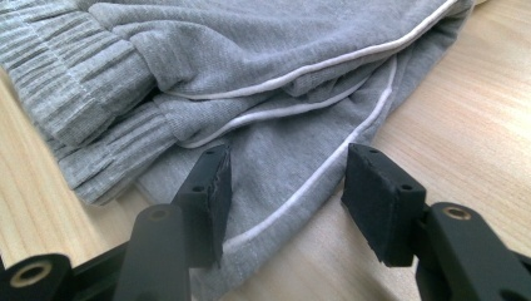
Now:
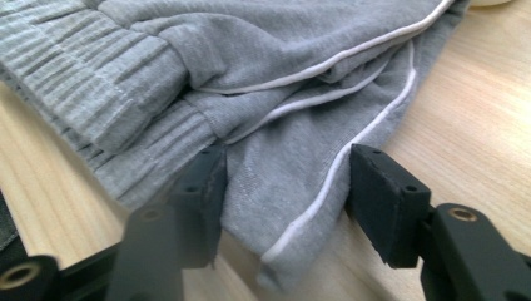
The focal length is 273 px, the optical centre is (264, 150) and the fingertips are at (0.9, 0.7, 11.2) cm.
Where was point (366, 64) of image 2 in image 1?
[337, 80]
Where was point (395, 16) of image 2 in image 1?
[366, 34]
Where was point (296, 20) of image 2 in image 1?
[270, 32]
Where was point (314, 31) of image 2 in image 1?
[288, 44]
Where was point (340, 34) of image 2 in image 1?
[304, 49]
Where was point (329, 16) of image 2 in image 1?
[306, 30]
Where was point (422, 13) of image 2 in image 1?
[399, 32]
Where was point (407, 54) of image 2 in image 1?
[388, 72]
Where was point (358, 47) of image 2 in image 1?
[323, 63]
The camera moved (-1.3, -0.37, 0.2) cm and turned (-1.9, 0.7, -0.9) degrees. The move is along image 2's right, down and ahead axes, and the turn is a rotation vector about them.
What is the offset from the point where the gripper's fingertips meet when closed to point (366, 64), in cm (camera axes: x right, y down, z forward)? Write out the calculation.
In image 1: (337, 80)
Lens distortion: small
Without the rotation = (337, 80) rotated by (1.9, -0.7, 0.9) degrees = (335, 72)
Shift in x = 335 - 366 = -31 px
Pixels from centre = 335 - 264 = 71 px
Depth = (focal length · move right - pixels from centre · move ahead) / shift = (273 · (-1.3) - 71 · 0.2) / (-31) = (-354.9 - 14.2) / (-31) = -369.1 / (-31) = 11.9 cm
Right of the camera = (x - centre x) · depth / focal length = (366 - 264) · 11.9 / 273 = 4.4 cm
Down from the camera = (y - centre y) · depth / focal length = (64 - 150) · 11.9 / 273 = -3.7 cm
From the fingertips = (right, down, depth) - fingertips = (4.4, -3.7, 11.9) - (0.9, 0.7, 11.2) = (3.5, -4.4, 0.7) cm
If I closed now, would that point be between the fingertips? no
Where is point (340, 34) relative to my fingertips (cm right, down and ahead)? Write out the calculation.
In image 1: (304, 49)
Lens distortion: small
Without the rotation = (304, 49) rotated by (1.9, -0.7, 0.9) degrees = (303, 39)
Shift in x = 303 - 340 = -37 px
Pixels from centre = 303 - 264 = 39 px
Depth = (focal length · move right - pixels from centre · move ahead) / shift = (273 · (-1.3) - 39 · 0.2) / (-37) = (-354.9 - 7.8) / (-37) = -362.7 / (-37) = 9.8 cm
Right of the camera = (x - centre x) · depth / focal length = (340 - 264) · 9.8 / 273 = 2.7 cm
Down from the camera = (y - centre y) · depth / focal length = (34 - 150) · 9.8 / 273 = -4.2 cm
From the fingertips = (right, down, depth) - fingertips = (2.7, -4.2, 9.8) - (0.9, 0.7, 11.2) = (1.8, -4.9, -1.4) cm
If I closed now, would that point be between the fingertips? no
